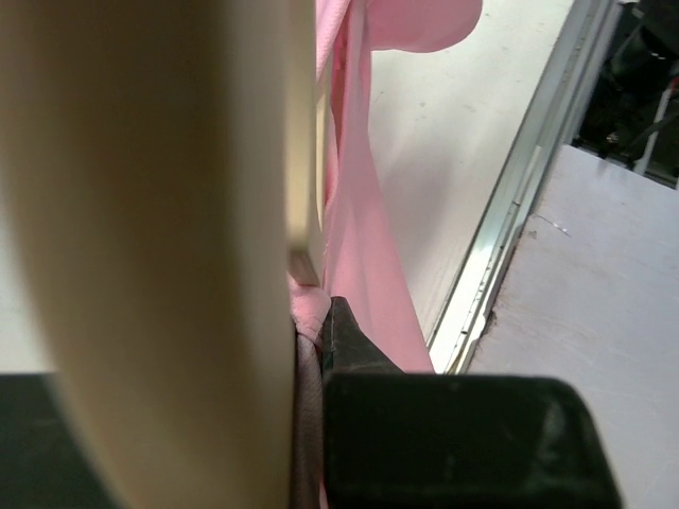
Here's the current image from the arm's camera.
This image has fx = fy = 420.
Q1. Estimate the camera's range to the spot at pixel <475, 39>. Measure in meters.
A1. approximately 0.48 m

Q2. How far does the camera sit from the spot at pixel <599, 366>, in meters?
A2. approximately 0.38 m

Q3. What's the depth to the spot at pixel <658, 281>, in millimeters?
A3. approximately 403 mm

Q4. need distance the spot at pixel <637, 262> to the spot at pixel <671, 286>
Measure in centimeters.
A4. approximately 4 cm

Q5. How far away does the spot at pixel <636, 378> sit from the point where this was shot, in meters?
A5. approximately 0.38 m

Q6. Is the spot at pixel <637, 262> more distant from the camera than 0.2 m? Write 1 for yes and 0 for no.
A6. 1

